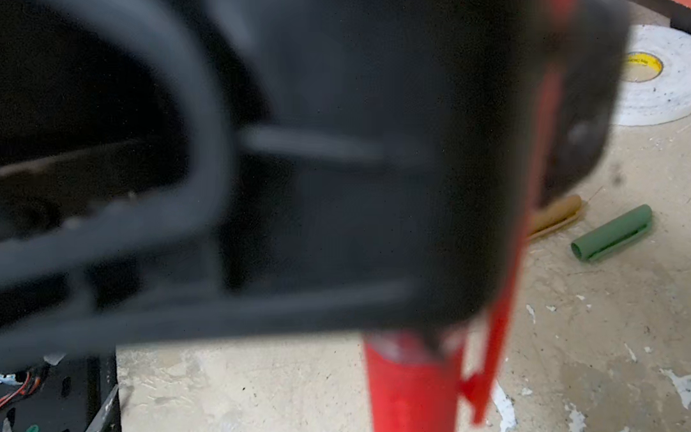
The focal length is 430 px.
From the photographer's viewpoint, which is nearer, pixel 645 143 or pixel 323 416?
pixel 323 416

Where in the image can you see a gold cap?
[561,218]

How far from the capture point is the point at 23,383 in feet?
1.108

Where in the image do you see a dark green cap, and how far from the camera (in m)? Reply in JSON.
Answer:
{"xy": [612, 234], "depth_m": 0.261}

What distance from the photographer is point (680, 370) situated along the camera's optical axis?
0.209m

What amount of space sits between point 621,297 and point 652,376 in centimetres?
4.8

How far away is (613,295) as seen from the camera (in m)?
0.246

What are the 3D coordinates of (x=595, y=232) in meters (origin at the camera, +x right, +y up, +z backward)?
(0.165, -0.010, -0.265)

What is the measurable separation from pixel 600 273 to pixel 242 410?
0.805 feet

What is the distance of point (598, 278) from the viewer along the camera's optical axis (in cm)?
25.6

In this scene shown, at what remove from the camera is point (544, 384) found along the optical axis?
0.228 m

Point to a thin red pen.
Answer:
[408, 413]

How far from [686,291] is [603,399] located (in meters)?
0.085

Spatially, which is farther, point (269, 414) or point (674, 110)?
point (674, 110)

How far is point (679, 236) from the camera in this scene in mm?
255

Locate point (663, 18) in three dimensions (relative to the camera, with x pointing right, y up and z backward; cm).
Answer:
(30.4, 17.6, -38.7)

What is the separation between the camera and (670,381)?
0.207 m

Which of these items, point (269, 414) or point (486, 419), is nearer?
point (486, 419)

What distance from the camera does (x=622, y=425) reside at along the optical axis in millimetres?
202

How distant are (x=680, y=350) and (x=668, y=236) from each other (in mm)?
76
